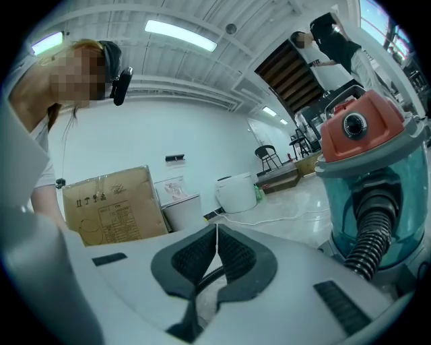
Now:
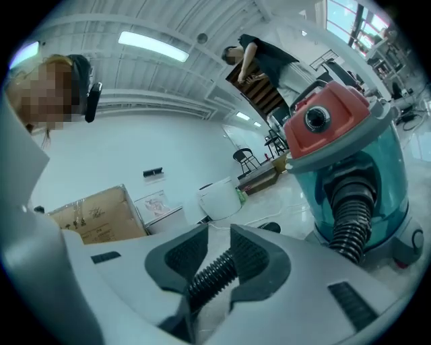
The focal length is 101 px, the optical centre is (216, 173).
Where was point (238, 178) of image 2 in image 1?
[257, 175]
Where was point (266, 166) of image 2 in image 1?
[288, 167]
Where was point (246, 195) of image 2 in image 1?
[263, 193]
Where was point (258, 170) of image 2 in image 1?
[279, 170]
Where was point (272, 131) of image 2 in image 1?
[299, 130]
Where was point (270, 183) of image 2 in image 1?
[290, 185]
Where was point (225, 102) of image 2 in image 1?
[253, 95]
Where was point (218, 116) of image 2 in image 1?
[244, 109]
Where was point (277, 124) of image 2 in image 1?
[305, 124]
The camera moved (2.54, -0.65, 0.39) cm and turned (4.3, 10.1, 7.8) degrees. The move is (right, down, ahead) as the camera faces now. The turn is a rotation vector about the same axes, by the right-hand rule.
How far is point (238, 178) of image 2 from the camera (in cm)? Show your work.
In image 1: (257, 175)
Lens distortion: small
Corrected for the turn = (257, 175) rotated by (-4.3, -10.1, -7.8) degrees = (238, 178)
Disparity in x = 238 - 238 = 0 px, too small to triangulate
Depth ≈ 264.7 cm
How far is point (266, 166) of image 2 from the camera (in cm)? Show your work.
In image 1: (288, 167)
Lens distortion: too large to triangulate
Depth ≈ 203.4 cm
